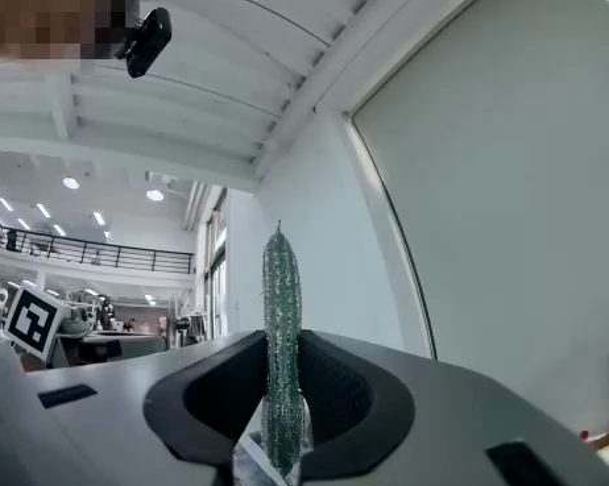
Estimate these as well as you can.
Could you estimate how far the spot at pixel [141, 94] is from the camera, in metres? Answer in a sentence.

From where the picture was taken, the spot at pixel [141, 94] is about 1.019 m away.

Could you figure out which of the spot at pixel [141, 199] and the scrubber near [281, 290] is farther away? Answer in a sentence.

Ranking the spot at pixel [141, 199] and the scrubber near [281, 290] by depth, the farther comes out as the spot at pixel [141, 199].

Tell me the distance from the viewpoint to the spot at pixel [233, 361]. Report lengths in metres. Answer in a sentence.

The camera depth at the spot at pixel [233, 361] is 0.076 m.

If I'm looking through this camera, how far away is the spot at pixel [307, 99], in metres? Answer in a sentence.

Relative to the camera, the spot at pixel [307, 99] sits at a depth of 1.346 m.

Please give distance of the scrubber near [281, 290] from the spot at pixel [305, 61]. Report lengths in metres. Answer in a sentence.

The direct distance between the scrubber near [281, 290] and the spot at pixel [305, 61] works out to 1.745 m.

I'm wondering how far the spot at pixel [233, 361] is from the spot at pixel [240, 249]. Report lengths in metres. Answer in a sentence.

A string stretched from the spot at pixel [240, 249] to the spot at pixel [233, 361] would measure 2.347 m.

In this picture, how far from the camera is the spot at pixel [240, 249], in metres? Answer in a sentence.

The spot at pixel [240, 249] is at a depth of 2.306 m.

